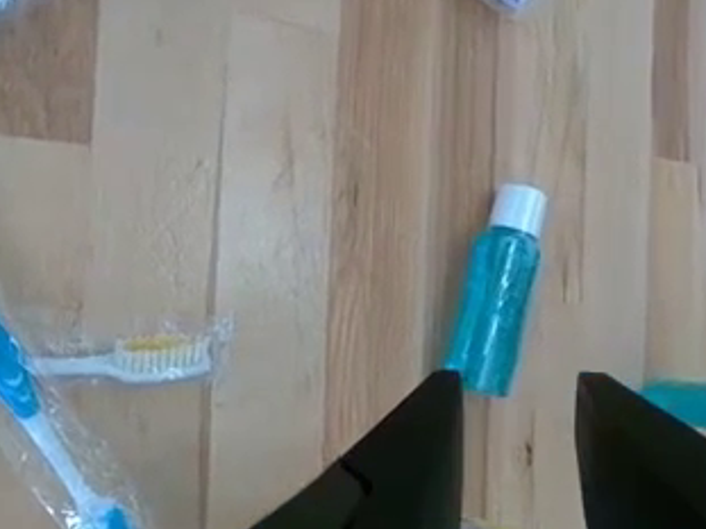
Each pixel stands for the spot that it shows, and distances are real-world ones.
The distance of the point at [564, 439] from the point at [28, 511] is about 0.224 metres.
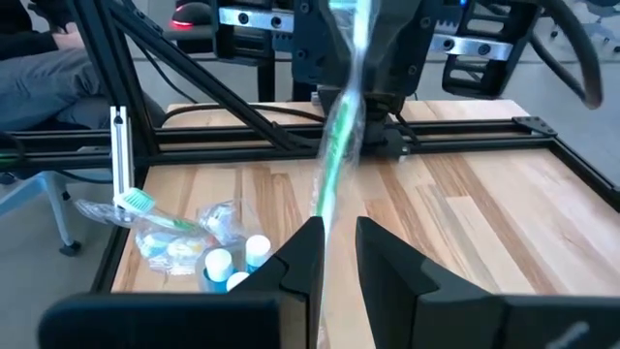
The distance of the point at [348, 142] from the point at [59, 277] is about 1.498 metres.
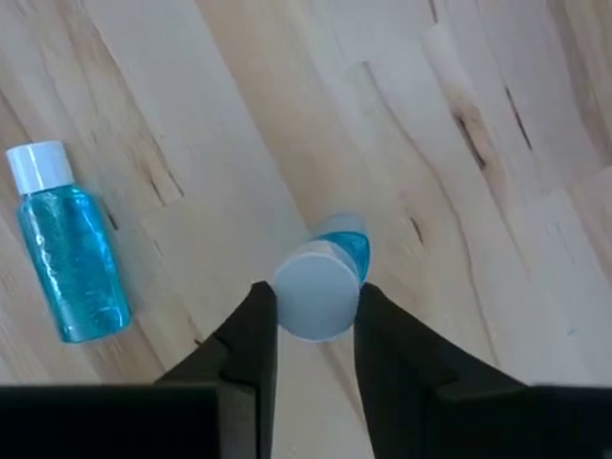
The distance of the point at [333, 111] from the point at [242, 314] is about 0.121 metres.
